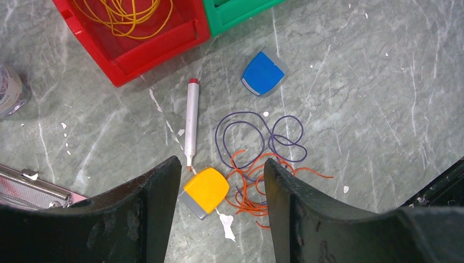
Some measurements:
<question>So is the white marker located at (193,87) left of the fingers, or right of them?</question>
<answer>Pretty sure it's left.</answer>
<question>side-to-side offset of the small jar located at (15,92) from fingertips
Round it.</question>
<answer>Roughly 21 cm left for the small jar located at (15,92).</answer>
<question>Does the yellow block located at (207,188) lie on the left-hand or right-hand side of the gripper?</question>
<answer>Left, I think.</answer>
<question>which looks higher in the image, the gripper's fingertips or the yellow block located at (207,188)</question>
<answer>The gripper's fingertips are higher in the image.</answer>
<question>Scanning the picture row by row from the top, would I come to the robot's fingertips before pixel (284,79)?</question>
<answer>Nope.</answer>
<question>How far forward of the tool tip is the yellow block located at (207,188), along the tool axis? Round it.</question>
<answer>That'd be 4 cm.</answer>
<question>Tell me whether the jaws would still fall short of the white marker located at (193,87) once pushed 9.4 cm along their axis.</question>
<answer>Yep</answer>
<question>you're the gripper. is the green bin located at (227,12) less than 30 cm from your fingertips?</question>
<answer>Yep</answer>
